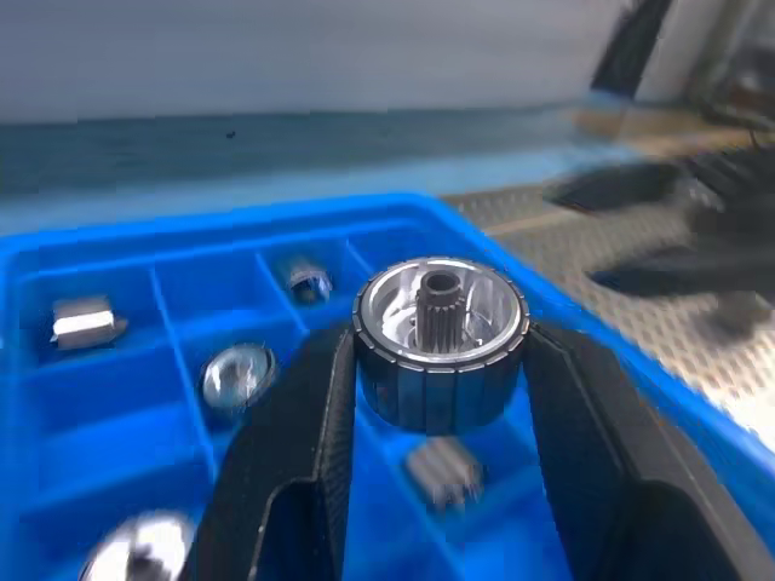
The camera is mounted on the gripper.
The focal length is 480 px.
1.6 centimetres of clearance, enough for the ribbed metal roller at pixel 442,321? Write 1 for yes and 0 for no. 0
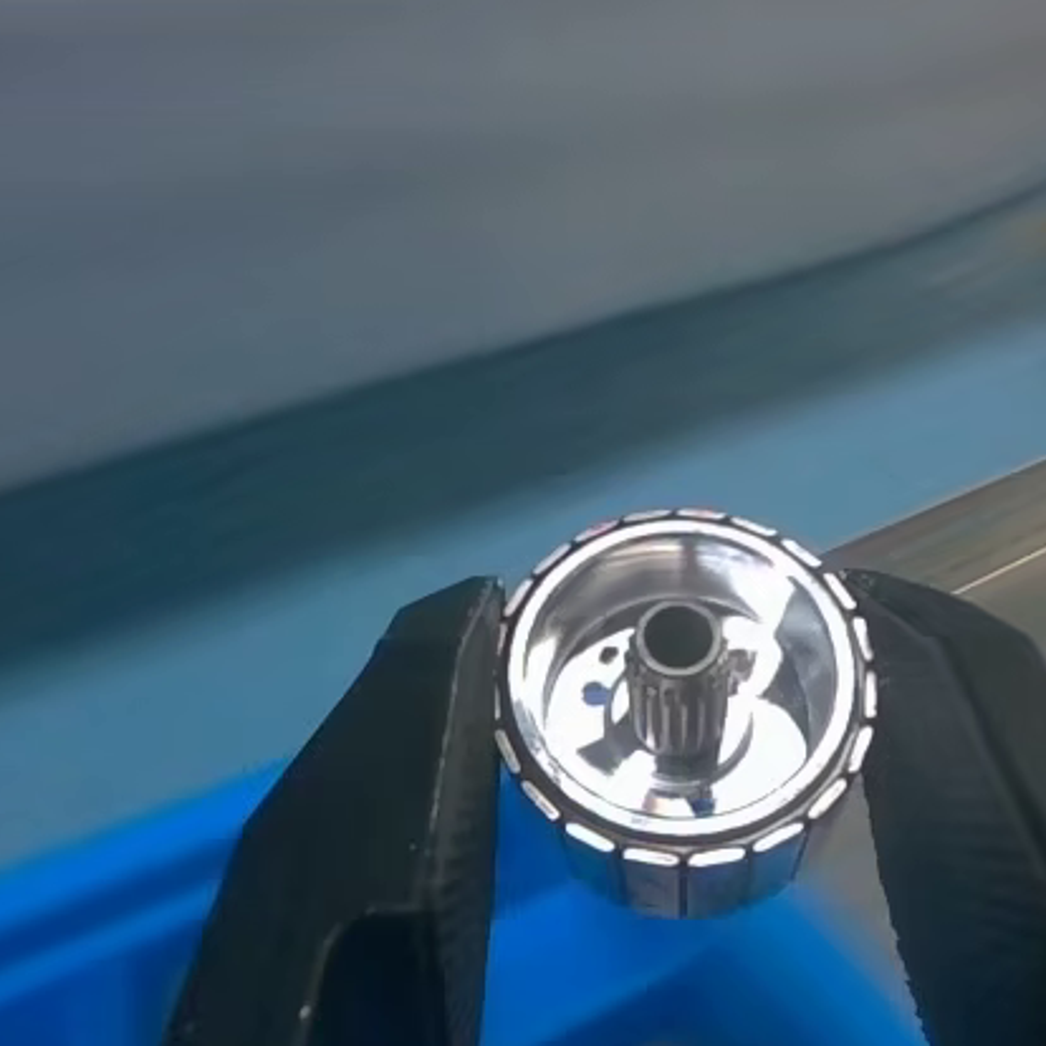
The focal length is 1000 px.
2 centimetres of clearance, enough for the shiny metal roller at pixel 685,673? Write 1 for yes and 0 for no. 0
